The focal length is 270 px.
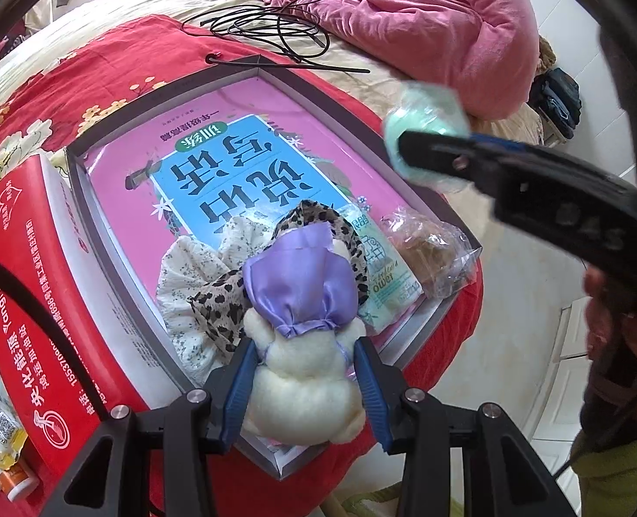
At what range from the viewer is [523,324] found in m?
0.877

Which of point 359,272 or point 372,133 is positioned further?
point 372,133

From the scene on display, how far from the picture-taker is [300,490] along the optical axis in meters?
0.128

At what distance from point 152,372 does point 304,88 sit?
268 mm

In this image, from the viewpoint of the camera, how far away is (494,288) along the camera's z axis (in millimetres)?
879

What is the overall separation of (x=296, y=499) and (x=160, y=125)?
328mm

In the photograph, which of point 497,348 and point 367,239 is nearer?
point 367,239

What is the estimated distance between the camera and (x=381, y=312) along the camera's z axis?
158 millimetres

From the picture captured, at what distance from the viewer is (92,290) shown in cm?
8.7

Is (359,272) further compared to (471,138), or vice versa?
(359,272)

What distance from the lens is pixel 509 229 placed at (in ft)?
3.417

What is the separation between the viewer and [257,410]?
0.098m

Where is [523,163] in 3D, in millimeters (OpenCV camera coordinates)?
(53, -25, 51)

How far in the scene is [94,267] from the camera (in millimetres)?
107

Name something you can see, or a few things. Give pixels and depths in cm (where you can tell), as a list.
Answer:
- shallow grey box (75, 162)
- lilac satin hood (300, 283): 10.5 cm

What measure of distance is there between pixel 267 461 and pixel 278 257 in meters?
0.112

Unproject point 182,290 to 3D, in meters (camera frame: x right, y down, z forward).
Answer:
(-0.075, 0.017, 0.134)

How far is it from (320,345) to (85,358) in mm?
96
